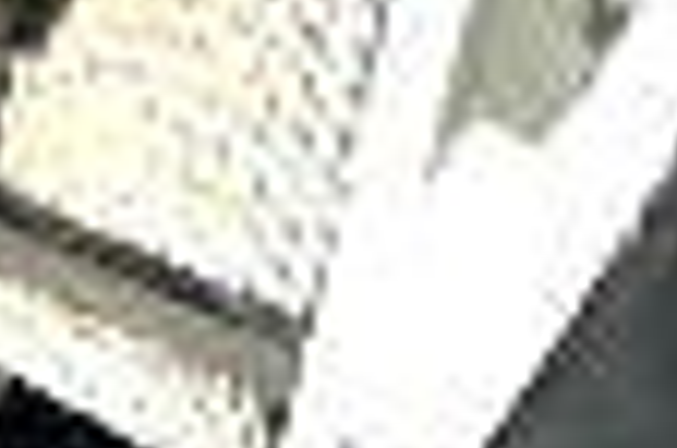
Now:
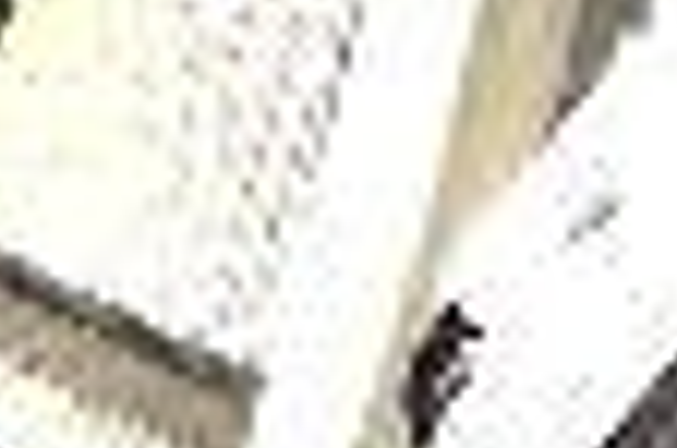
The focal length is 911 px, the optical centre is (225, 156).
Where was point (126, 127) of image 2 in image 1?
[185, 91]
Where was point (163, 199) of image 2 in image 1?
[222, 159]
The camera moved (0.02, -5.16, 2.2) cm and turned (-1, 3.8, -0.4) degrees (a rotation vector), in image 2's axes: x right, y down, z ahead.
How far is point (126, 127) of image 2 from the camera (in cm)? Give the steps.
Match in image 1: (185, 91)
Lens distortion: small
Corrected for the turn = (185, 91) rotated by (1, -3.8, 0.4) degrees = (125, 74)
Disparity in y = 74 - 127 = -53 px
Pixels from centre = 74 - 156 = -82 px
Depth = (focal length * move down - pixels from centre * move ahead) / disparity = (911 * (-5.16) - (-82) * 2.2) / (-53) = (-4700.76 - (-180.4)) / (-53) = -4520.36 / (-53) = 85.3 cm
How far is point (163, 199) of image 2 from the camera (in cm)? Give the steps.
Match in image 1: (222, 159)
Lens distortion: small
Corrected for the turn = (222, 159) rotated by (1, -3.8, 0.4) degrees = (162, 143)
Disparity in y = 143 - 199 = -56 px
Pixels from centre = 143 - 156 = -13 px
Depth = (focal length * move down - pixels from centre * move ahead) / disparity = (911 * (-5.16) - (-13) * 2.2) / (-56) = (-4700.76 - (-28.6)) / (-56) = -4672.16 / (-56) = 83.4 cm
